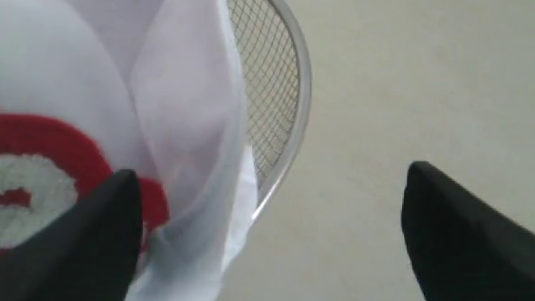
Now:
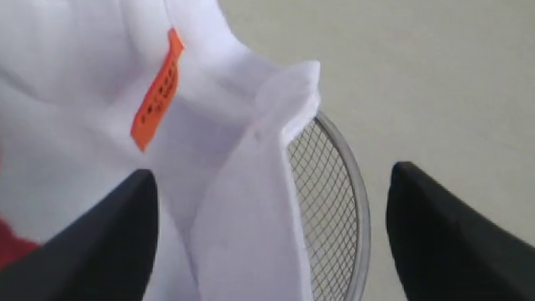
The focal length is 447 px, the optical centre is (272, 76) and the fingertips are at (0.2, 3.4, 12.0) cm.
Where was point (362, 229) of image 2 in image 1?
[303, 81]
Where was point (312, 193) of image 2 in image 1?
[257, 61]
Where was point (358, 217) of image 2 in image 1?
[300, 73]
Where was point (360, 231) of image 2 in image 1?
[302, 82]
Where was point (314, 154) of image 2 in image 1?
[256, 25]
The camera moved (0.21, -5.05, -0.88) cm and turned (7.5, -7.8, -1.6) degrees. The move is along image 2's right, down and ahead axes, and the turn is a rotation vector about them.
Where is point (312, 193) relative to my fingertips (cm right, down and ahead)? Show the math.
In image 1: (257, 61)
Lens distortion: small
Corrected for the turn = (257, 61) rotated by (-7.5, 7.8, 1.6) degrees = (318, 120)
Parallax in y = 120 - 193 = -73 px
Pixels from centre = 120 - 76 = 44 px
Depth = (focal length · move down - pixels from centre · move ahead) / parallax = (447 · (-5.05) - 44 · (-0.88)) / (-73) = (-2257.35 - (-38.72)) / (-73) = -2218.63 / (-73) = 30.4 cm
Right of the camera = (x - centre x) · depth / focal length = (312 - 272) · 30.4 / 447 = 2.7 cm
Down from the camera = (y - centre y) · depth / focal length = (193 - 76) · 30.4 / 447 = 8.0 cm
From the fingertips = (right, down, depth) - fingertips = (2.7, 8.0, 30.4) - (0.2, 3.4, 12.0) = (2.5, 4.6, 18.4) cm
Is that point where the fingertips would close? no
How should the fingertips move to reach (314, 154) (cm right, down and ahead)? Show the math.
In image 1: (256, 25)
Lens distortion: small
Corrected for the turn = (256, 25) rotated by (-7.5, 7.8, 1.6) degrees = (318, 84)
Parallax in y = 84 - 154 = -70 px
Pixels from centre = 84 - 76 = 8 px
Depth = (focal length · move down - pixels from centre · move ahead) / parallax = (447 · (-5.05) - 8 · (-0.88)) / (-70) = (-2257.35 - (-7.04)) / (-70) = -2250.31 / (-70) = 32.1 cm
Right of the camera = (x - centre x) · depth / focal length = (314 - 272) · 32.1 / 447 = 3.0 cm
Down from the camera = (y - centre y) · depth / focal length = (154 - 76) · 32.1 / 447 = 5.6 cm
From the fingertips = (right, down, depth) - fingertips = (3.0, 5.6, 32.1) - (0.2, 3.4, 12.0) = (2.8, 2.2, 20.1) cm
Is that point where the fingertips would close? no
